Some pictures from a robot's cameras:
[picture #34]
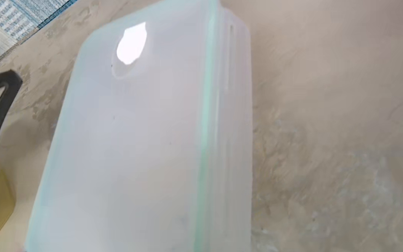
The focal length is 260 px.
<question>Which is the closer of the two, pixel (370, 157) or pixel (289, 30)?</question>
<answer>pixel (370, 157)</answer>
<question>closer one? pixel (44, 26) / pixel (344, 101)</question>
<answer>pixel (344, 101)</answer>
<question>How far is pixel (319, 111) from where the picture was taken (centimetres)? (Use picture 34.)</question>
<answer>roughly 19.9 centimeters</answer>
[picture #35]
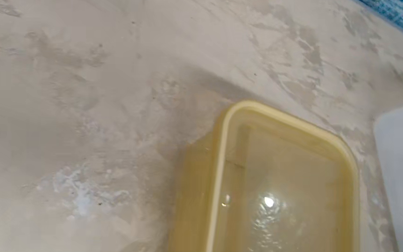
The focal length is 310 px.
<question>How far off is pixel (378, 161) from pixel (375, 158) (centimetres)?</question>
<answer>roughly 0.4 centimeters</answer>
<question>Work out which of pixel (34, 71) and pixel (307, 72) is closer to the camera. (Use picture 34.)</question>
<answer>pixel (307, 72)</answer>
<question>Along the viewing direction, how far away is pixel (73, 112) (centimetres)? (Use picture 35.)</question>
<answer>roughly 24.2 centimeters</answer>
